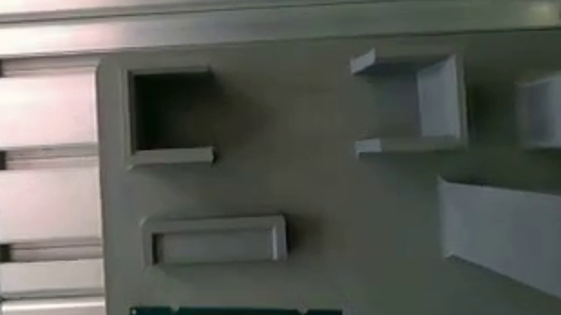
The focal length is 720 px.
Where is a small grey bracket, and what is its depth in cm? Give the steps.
Pixel: (176, 239)
Opposite edges: (143, 243), (284, 238)
Apparent span = sqrt((284 - 143)^2 + (243 - 238)^2) = 141 px
Real span ≈ 5.6 cm
Depth = focal length * real span / apparent span = 720 * 5.6 / 141 = 28.6 cm
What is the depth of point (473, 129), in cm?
30.1
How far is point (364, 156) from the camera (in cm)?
30.1
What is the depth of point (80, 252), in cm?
31.0
